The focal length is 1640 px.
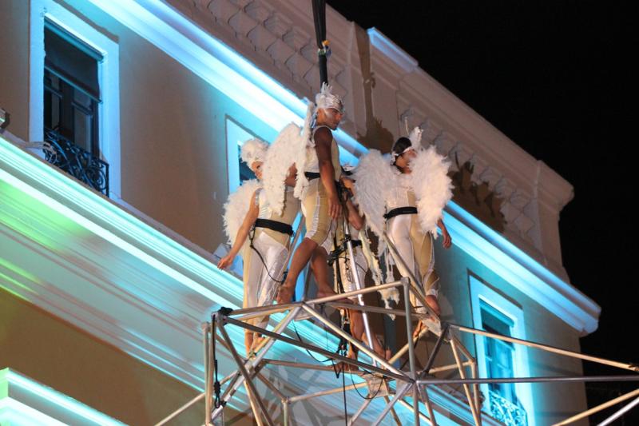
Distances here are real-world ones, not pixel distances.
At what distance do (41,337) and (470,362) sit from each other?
3175 mm

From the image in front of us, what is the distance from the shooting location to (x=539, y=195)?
59.6 ft

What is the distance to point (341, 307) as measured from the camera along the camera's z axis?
1093 centimetres

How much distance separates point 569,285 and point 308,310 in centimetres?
763

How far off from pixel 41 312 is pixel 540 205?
789cm

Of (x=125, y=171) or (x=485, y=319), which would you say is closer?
(x=125, y=171)

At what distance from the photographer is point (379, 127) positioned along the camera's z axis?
16078 mm

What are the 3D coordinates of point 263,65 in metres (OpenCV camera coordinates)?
(-0.50, -1.32, 14.67)

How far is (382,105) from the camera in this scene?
16.3 meters

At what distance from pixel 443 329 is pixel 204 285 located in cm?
222

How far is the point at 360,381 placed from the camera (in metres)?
13.9

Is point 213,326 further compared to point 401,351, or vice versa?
point 401,351

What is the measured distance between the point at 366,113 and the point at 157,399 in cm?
485

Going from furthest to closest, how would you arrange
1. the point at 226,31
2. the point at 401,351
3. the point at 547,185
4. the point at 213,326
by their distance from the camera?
the point at 547,185, the point at 226,31, the point at 401,351, the point at 213,326

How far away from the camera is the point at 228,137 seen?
1437 centimetres

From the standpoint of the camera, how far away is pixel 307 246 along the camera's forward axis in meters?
12.3

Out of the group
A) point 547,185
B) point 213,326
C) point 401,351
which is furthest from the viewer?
point 547,185

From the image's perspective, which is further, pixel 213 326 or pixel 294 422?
pixel 294 422

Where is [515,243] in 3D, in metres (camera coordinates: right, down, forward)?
(2.05, 0.32, 17.20)

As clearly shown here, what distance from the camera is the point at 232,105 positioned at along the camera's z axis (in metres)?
14.6

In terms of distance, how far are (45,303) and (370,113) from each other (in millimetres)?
5273

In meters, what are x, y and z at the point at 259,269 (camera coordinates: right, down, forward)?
(-0.46, 0.43, 12.50)

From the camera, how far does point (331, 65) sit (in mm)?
15828
